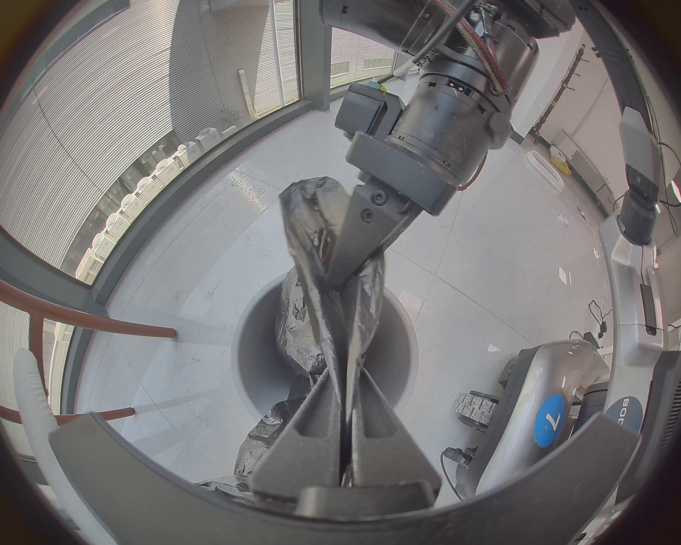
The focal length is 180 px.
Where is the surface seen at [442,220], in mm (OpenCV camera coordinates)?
(365, -186, 601)

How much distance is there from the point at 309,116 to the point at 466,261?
1069mm

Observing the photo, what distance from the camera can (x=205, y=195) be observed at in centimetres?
58.4

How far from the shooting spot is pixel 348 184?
24.99 inches

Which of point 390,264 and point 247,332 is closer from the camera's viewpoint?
point 247,332

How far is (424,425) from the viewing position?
0.360 meters

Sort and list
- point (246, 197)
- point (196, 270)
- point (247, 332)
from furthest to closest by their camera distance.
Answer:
point (246, 197)
point (196, 270)
point (247, 332)

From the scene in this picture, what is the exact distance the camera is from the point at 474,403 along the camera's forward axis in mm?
296

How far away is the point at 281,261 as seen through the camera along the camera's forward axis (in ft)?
1.649

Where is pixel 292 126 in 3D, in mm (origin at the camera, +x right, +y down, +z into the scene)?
(-254, -763, 789)

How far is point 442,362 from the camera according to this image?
423 millimetres

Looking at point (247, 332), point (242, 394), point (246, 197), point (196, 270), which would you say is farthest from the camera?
point (246, 197)

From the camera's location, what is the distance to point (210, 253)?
49.7cm

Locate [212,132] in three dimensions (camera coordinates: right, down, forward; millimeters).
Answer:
(-559, -609, 575)

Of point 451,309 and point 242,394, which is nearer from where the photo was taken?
point 242,394

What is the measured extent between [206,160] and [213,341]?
0.714 metres

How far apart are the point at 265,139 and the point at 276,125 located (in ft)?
0.375

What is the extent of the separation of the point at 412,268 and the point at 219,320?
55.8 centimetres

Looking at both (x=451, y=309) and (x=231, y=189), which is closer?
(x=451, y=309)

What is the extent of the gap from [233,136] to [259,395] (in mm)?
1002

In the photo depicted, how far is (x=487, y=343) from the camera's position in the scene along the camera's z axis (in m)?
0.444

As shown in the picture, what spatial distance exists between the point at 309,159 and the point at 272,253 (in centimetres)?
44.9

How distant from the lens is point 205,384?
363mm
